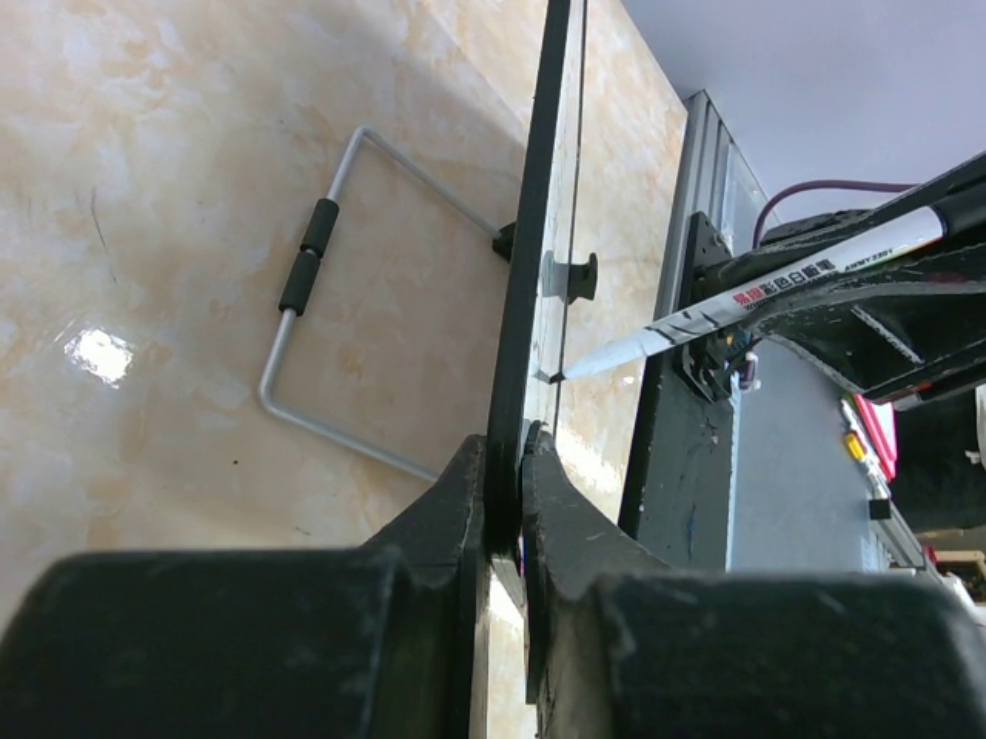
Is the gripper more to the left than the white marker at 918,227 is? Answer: Yes
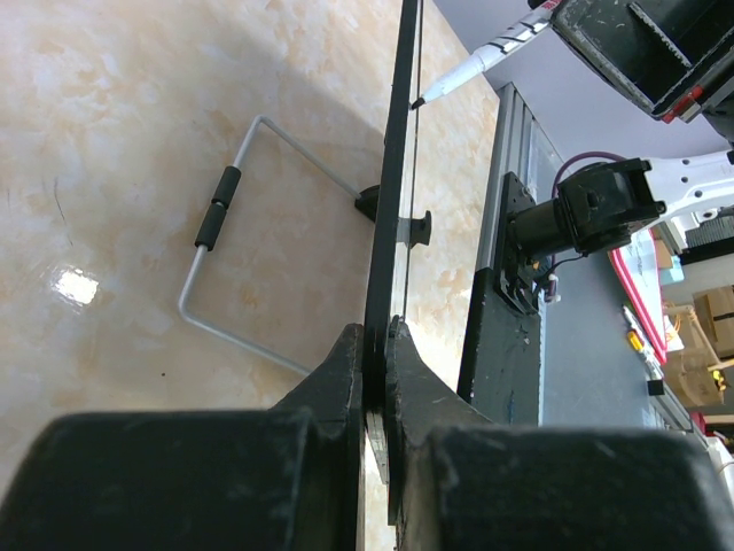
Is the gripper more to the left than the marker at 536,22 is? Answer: Yes
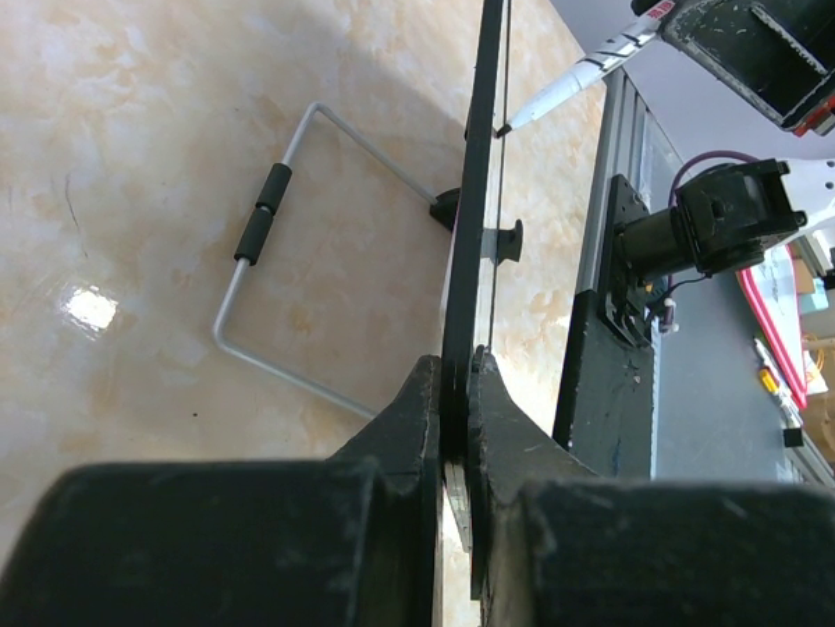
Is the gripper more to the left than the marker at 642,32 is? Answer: Yes
